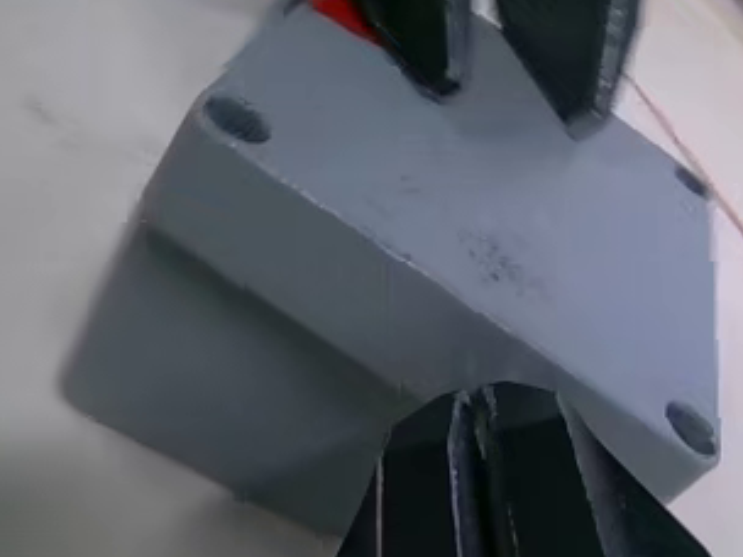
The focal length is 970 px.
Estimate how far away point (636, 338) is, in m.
0.12
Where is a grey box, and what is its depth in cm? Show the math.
Position in the image: (355, 250)
Edges: (164, 159), (717, 436)
Span in pixels = √((717 - 164)² + (436 - 159)²) = 618 px
Actual span ≈ 6.8 cm
Distance = focal length × actual span / span in pixels = 970 × 6.8 / 618 = 10.7 cm
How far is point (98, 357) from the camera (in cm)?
12.0
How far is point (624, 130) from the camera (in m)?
0.15
